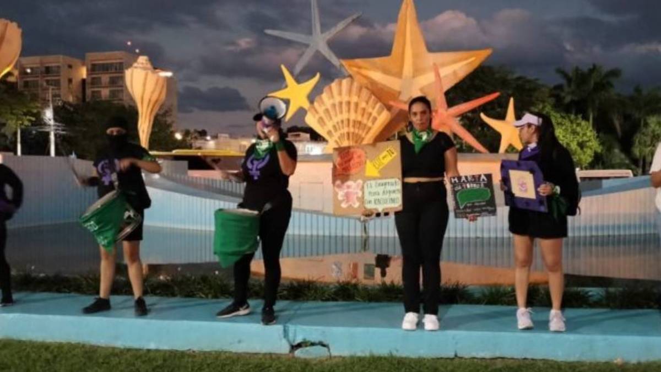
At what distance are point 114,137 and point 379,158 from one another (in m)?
2.12

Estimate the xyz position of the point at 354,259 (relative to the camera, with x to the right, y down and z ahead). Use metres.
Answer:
(0.39, 1.20, 10.64)

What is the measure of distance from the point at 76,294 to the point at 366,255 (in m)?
5.77

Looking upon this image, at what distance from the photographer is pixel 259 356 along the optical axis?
15.5ft

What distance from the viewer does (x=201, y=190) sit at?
18141 mm

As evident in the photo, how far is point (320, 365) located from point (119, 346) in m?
1.63

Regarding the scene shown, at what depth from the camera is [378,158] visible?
5.04 meters

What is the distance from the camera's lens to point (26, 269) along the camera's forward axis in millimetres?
8953

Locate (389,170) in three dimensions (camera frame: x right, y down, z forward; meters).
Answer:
(0.45, -0.12, 4.94)

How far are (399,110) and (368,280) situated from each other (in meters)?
12.9

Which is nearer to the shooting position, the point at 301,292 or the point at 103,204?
the point at 103,204

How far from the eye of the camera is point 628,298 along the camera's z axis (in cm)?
565

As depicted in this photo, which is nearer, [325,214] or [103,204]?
[103,204]

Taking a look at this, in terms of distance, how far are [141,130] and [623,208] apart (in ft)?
61.8

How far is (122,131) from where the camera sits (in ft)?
17.1

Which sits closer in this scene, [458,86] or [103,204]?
[103,204]

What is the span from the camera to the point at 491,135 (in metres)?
39.9

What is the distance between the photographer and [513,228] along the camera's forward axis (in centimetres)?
485

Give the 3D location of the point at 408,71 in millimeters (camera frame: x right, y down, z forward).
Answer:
(2549, -3703, 21047)

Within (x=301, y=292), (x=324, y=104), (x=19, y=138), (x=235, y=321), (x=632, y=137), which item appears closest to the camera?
(x=235, y=321)

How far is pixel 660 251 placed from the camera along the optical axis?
12031 millimetres

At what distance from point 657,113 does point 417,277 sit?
4555 centimetres

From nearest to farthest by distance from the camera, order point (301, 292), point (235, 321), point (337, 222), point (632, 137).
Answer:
point (235, 321), point (301, 292), point (337, 222), point (632, 137)
